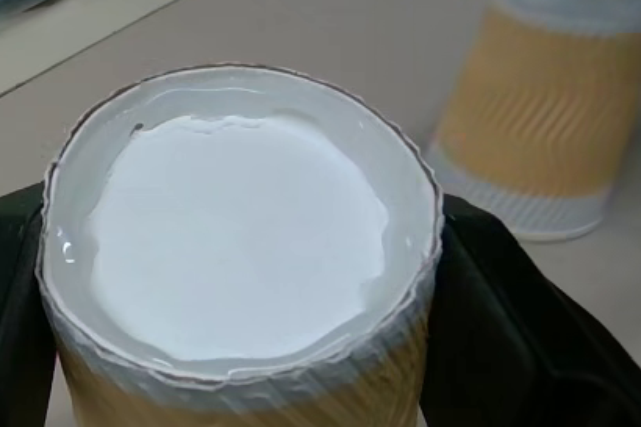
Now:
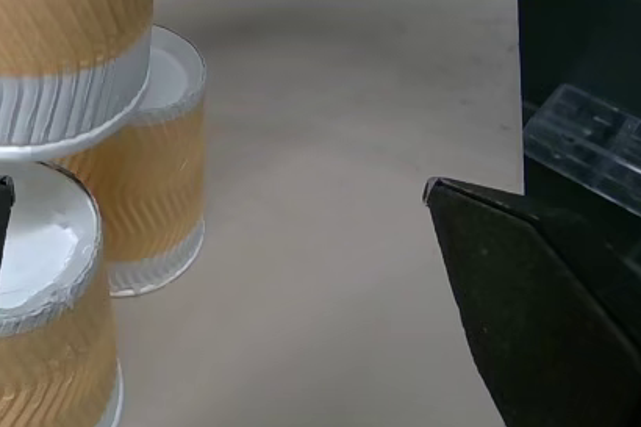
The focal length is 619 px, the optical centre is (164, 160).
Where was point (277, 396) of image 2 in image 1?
out of view
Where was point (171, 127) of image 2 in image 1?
hidden
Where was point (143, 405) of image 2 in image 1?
out of view
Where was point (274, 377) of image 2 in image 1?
out of view
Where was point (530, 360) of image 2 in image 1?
on the gripper
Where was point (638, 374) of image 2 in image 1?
on the gripper
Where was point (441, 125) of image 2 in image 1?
out of view
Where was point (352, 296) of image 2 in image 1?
out of view
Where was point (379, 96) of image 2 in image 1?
out of view
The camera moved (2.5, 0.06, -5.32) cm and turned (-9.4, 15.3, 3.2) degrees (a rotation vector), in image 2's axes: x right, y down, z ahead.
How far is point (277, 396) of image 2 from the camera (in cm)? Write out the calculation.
Match in image 1: out of view, so can't triangulate
Depth by eye ≈ 20.5 cm
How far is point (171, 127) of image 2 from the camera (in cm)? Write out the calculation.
Match in image 1: hidden, so can't triangulate
Depth by eye ≈ 20.0 cm
